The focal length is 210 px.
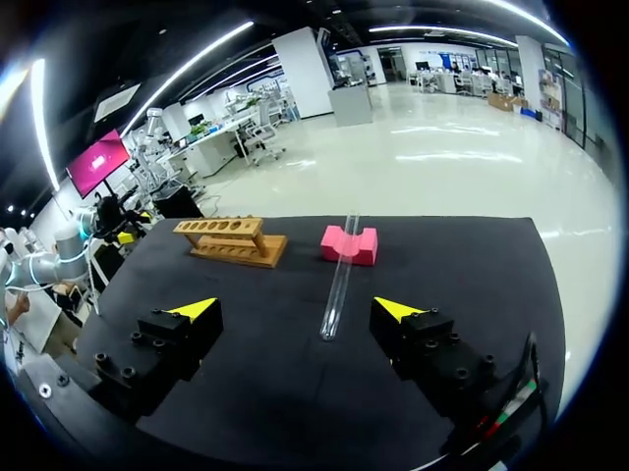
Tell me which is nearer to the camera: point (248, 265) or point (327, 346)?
point (327, 346)

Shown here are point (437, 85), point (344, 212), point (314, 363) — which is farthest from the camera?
point (437, 85)

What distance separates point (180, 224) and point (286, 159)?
276.3cm

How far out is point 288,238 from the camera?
0.398m

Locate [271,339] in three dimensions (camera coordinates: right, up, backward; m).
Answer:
(-0.041, -0.150, -0.252)

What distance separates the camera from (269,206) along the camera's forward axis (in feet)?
6.891

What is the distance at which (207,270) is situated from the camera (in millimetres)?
396

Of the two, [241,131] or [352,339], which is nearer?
[352,339]

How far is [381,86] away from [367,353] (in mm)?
6645

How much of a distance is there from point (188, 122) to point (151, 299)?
676.6 cm

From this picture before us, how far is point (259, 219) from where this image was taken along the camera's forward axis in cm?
32.2

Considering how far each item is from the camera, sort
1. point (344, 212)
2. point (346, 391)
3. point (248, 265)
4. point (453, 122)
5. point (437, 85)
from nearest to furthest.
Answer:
point (346, 391) < point (248, 265) < point (344, 212) < point (453, 122) < point (437, 85)

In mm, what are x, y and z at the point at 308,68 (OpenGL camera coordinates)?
(140, 3766, -3794)

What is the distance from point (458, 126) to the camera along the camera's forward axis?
7.730 feet

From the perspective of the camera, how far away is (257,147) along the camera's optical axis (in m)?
3.474

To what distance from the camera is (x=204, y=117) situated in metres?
5.234

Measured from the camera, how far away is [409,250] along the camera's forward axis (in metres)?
0.292

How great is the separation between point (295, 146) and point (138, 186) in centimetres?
256.2

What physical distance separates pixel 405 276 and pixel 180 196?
217.0 centimetres

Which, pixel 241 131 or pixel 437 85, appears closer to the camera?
pixel 241 131

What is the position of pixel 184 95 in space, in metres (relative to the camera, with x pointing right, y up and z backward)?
(-3.651, 4.138, -4.688)

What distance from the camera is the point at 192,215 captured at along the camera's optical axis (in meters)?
1.996

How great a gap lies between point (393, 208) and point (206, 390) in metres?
1.658
